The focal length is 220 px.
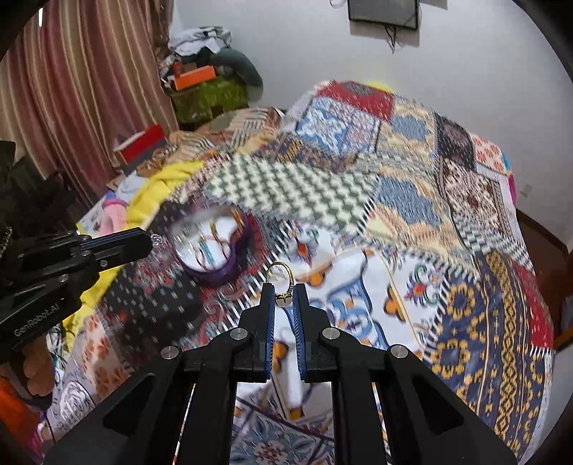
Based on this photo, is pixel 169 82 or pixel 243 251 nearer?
pixel 243 251

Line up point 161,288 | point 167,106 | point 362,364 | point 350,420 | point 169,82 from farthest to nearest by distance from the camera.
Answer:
point 167,106, point 169,82, point 161,288, point 362,364, point 350,420

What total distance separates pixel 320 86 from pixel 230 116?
563 mm

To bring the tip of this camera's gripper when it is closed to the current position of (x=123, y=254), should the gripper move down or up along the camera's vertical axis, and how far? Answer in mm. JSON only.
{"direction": "up", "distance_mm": 25}

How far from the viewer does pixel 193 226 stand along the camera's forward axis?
27.3 cm

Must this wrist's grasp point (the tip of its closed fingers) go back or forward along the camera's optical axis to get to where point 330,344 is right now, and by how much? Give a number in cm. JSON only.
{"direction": "back", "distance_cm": 5.7}

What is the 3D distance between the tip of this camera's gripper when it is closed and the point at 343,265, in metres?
0.11

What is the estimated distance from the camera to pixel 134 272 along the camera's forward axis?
26.6 centimetres

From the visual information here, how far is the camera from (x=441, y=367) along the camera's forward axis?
0.14 meters

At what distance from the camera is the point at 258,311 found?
0.10 m

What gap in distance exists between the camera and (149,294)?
23.2cm

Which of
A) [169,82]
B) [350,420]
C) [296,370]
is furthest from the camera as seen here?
[169,82]

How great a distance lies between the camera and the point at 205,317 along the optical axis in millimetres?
209

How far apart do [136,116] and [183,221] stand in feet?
5.49

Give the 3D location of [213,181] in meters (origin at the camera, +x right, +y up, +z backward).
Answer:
(-0.105, 0.087, -0.335)

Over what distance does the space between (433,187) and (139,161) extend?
48.30 inches

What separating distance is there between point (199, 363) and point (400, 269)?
20.9 centimetres

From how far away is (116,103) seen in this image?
1091 millimetres

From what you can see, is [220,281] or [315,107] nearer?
[220,281]

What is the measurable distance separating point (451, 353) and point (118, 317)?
384mm

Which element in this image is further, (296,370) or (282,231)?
(282,231)

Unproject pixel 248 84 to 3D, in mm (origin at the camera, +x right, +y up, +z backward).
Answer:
(-242, 1186, -1415)

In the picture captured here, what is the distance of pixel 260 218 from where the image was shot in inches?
11.41

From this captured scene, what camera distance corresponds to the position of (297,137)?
1.639ft

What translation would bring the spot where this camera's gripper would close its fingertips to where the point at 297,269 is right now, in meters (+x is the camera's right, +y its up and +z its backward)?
(0.019, 0.000, -0.110)

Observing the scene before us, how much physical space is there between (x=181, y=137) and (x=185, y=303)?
0.90 meters

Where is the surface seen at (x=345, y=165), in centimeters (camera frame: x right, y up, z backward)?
(13.7, 14.9, -43.2)
